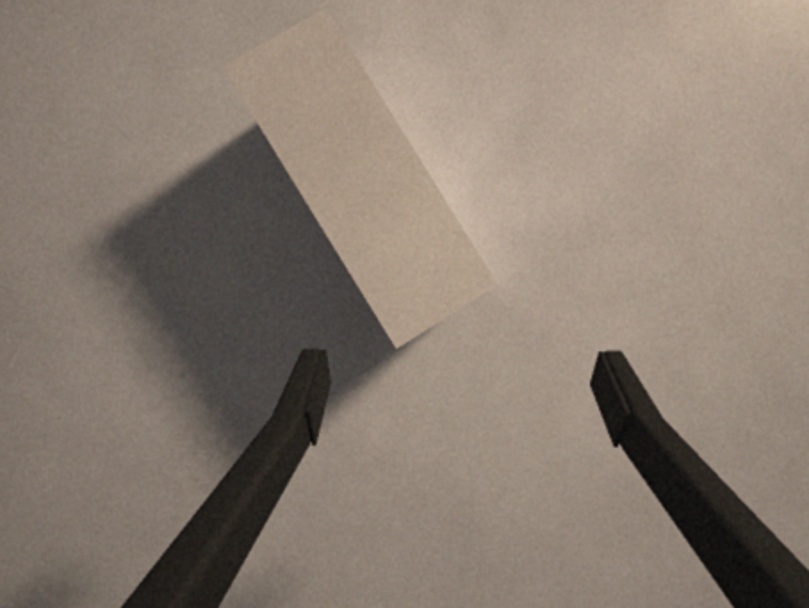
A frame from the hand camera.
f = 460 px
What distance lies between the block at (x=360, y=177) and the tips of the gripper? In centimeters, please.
around 8cm
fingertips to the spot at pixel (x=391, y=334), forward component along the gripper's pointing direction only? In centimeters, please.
around 3cm
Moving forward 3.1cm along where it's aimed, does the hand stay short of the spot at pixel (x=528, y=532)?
no
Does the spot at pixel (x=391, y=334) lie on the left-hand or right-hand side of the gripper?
left
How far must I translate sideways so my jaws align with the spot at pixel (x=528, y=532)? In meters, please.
right by 0.03m
